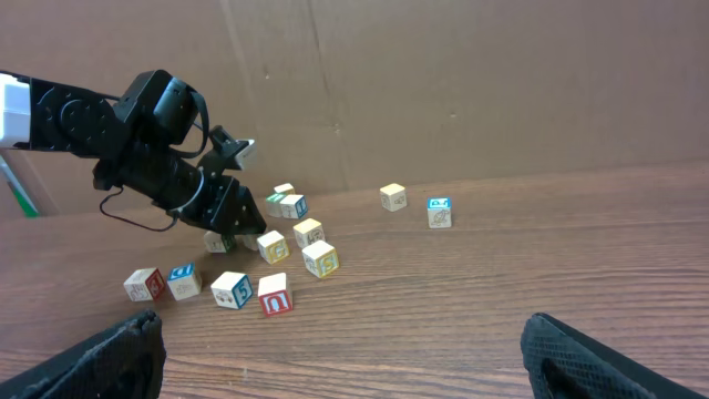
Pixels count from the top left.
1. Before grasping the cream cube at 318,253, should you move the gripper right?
No
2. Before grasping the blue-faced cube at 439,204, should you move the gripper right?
Yes
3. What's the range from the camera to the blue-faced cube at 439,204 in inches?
18.9
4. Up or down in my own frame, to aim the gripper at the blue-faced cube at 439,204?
down
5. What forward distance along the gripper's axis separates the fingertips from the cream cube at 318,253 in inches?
11.4
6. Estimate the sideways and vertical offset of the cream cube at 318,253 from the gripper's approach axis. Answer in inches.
left by 1.6, down by 6.5
